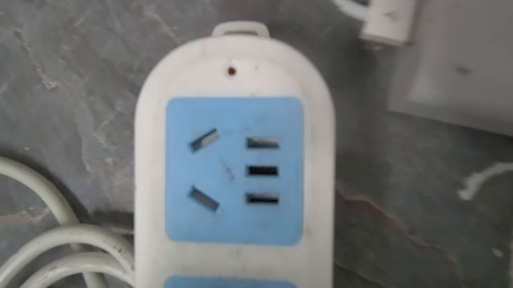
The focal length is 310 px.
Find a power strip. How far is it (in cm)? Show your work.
Pixel: (235, 114)
Opposite edges: (135, 219), (333, 219)
Size in the image = 333 - 135 = 198 px
Physical size ≈ 4.7 cm
Distance from the camera = focal length * physical size / size in the image = 310 * 4.7 / 198 = 7.4 cm
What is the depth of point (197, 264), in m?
0.073
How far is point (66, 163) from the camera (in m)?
0.135
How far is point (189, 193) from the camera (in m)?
0.073
